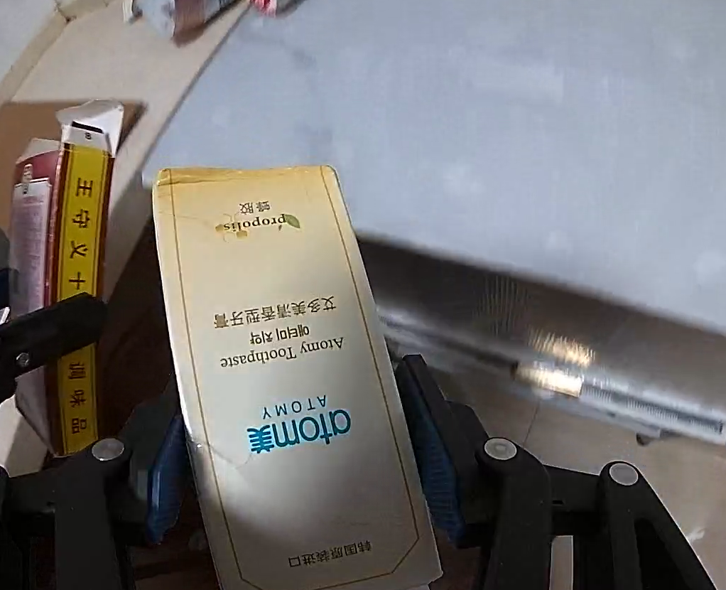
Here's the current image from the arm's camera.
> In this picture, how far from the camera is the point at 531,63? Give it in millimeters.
Approx. 248 millimeters
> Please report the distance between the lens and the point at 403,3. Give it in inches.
Approx. 11.8 inches
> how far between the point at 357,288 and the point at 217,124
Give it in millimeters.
Approx. 278 millimeters
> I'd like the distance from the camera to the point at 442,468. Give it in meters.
Approx. 0.081 meters
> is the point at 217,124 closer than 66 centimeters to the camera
Yes
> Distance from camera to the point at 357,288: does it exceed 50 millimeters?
Yes
